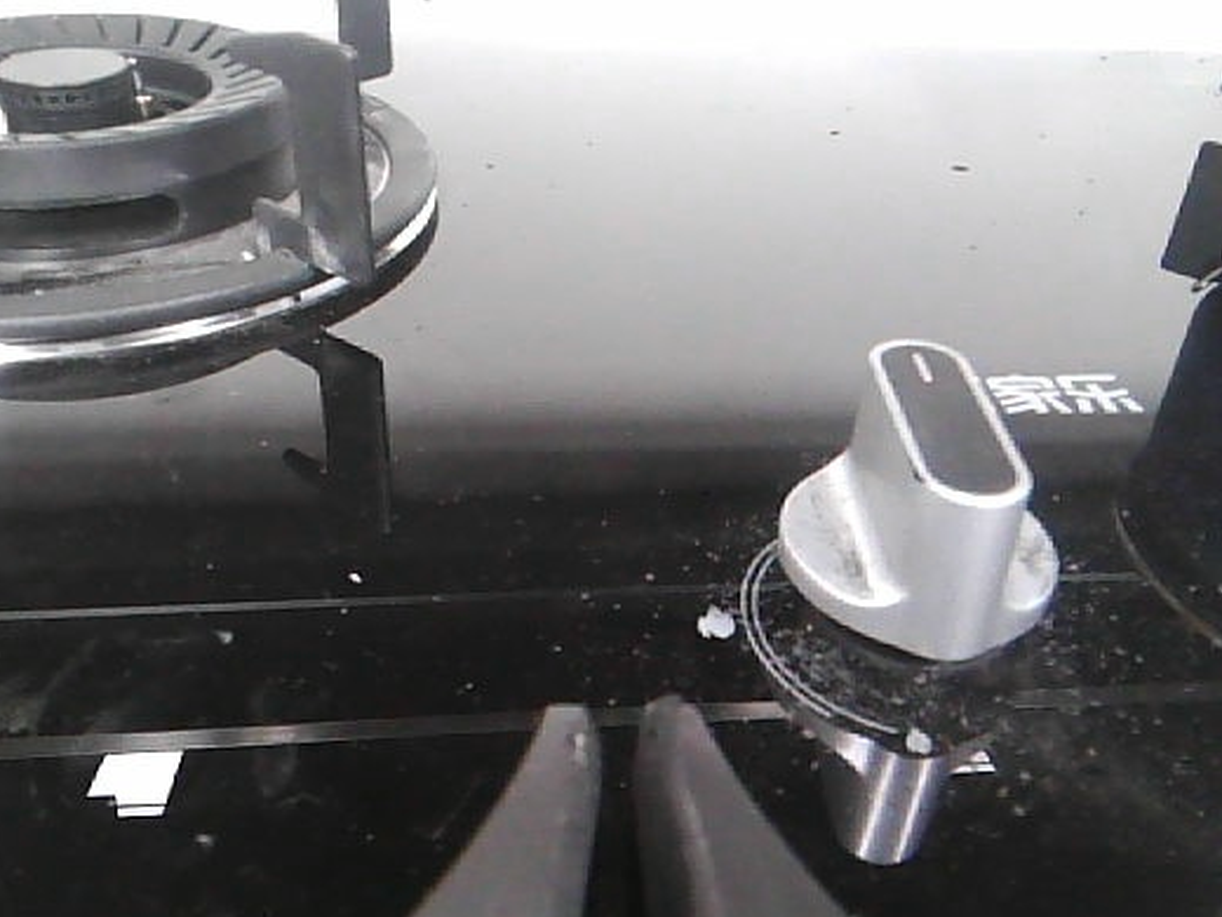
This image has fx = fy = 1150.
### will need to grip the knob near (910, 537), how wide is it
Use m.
0.04 m

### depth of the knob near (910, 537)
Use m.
0.17 m

